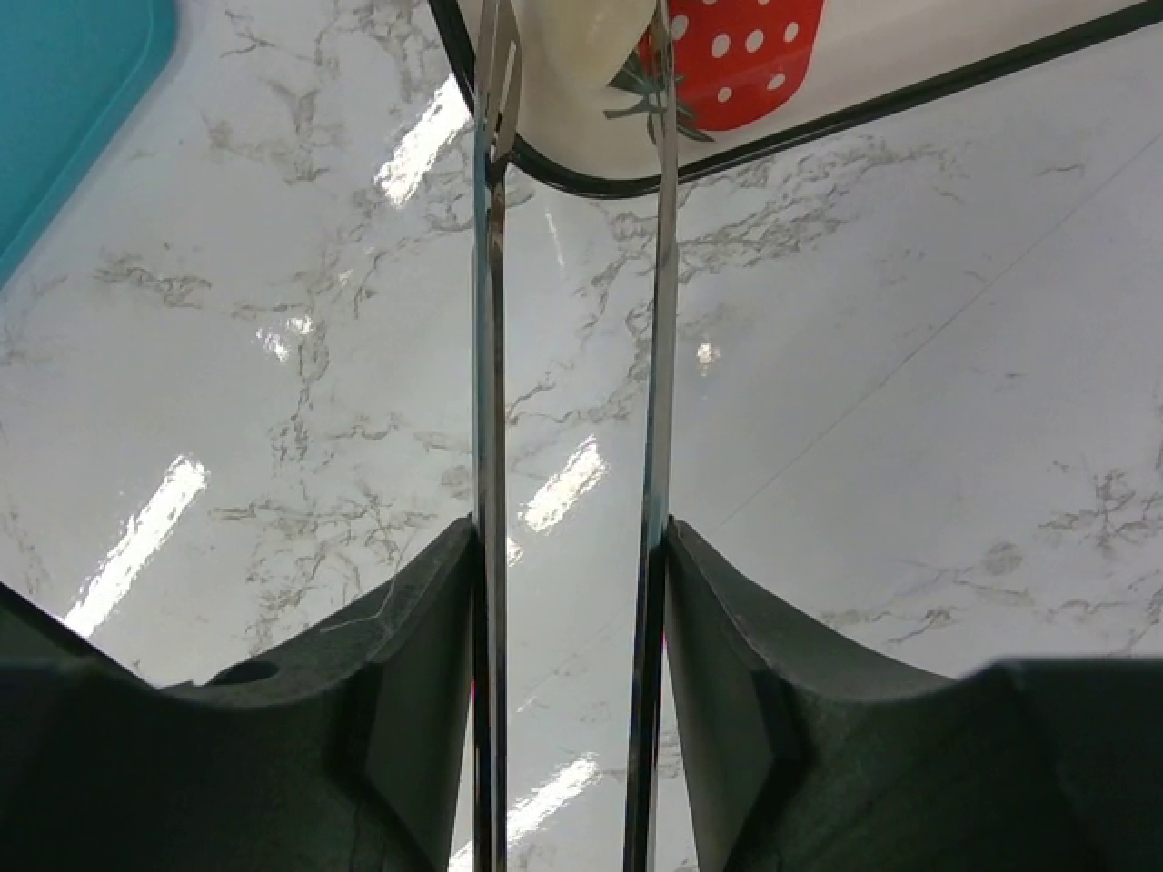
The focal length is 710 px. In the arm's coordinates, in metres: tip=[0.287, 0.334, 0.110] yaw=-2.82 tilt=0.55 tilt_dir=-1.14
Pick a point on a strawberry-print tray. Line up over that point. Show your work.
Strawberry-print tray: at (776, 73)
Spot straight below the gripper: (590, 410)
Error right in the image: about 0.053 m
Error up in the image: about 0.100 m
Image right, in the arm's axes = (cos(yaw), sin(yaw)) = (cos(-2.82), sin(-2.82)) = (-0.949, -0.316)
Image up, in the arm's axes = (-sin(yaw), cos(yaw)) = (0.316, -0.949)
Move = error right * image right + error up * image up = 0.053 * (-0.949, -0.316) + 0.100 * (0.316, -0.949) = (-0.019, -0.112) m
Target = tip + move = (0.287, 0.334) + (-0.019, -0.112) = (0.268, 0.222) m
Distance to move = sqrt((-0.019)^2 + (-0.112)^2) = 0.114 m
Lined up to begin with (within 0.02 m)? 0.114 >= 0.02, so no
